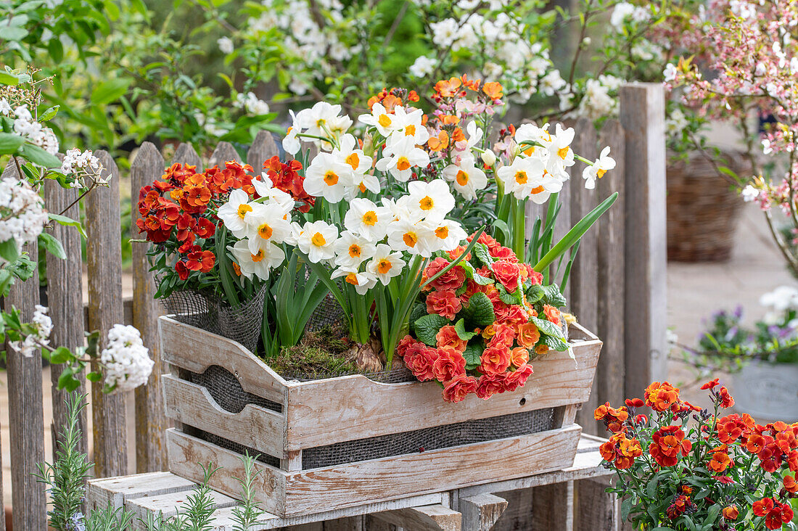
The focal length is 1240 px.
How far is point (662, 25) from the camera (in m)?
2.19
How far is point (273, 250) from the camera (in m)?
1.31
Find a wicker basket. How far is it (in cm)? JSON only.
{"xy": [701, 209], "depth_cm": 452.5}
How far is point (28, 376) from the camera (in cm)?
166.7
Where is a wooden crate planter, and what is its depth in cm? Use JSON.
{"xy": [358, 426], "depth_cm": 134.9}
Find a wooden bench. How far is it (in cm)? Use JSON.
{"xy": [417, 511], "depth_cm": 140.5}
